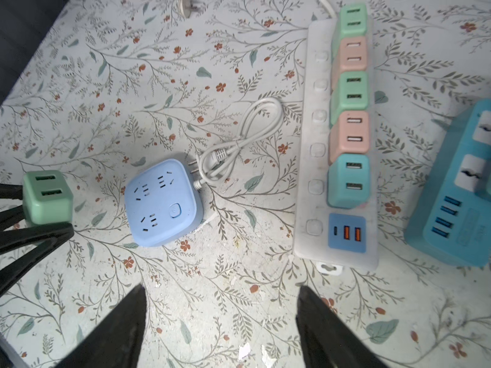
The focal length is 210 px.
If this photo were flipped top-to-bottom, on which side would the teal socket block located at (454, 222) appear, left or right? right
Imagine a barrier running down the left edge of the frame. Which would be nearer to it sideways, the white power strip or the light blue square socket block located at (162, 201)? the light blue square socket block
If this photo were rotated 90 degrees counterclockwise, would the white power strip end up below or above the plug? above
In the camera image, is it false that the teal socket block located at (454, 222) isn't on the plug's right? yes
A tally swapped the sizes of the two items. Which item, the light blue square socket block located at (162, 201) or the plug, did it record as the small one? the light blue square socket block
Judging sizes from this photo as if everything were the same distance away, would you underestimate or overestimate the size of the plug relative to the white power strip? overestimate
